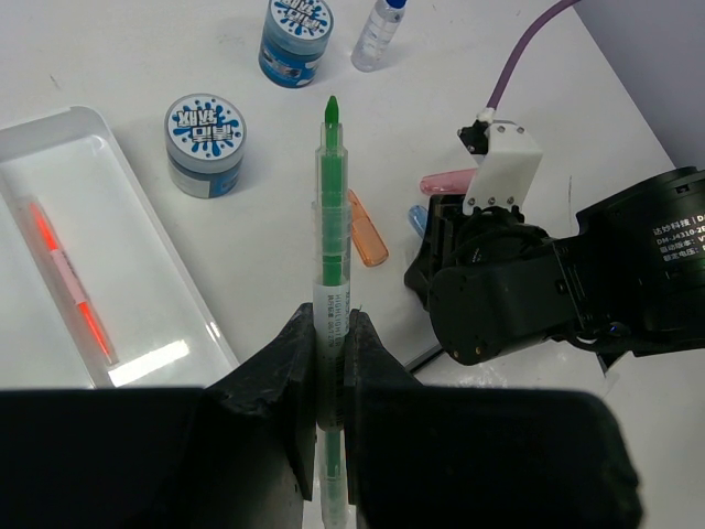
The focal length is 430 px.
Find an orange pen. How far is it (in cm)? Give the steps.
Position in the image: (60, 259)
Opposite edges: (30, 203), (113, 362)
Apparent size = √((113 - 30)² + (362 - 203)²) = 179 px
Actual size ≈ 14.6 cm
Distance = focal length × actual size / apparent size = 430 × 14.6 / 179 = 35.1 cm
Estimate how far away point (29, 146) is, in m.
0.349
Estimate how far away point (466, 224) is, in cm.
32.0
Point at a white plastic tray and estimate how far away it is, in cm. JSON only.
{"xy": [62, 159], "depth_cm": 36.3}
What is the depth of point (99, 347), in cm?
33.4
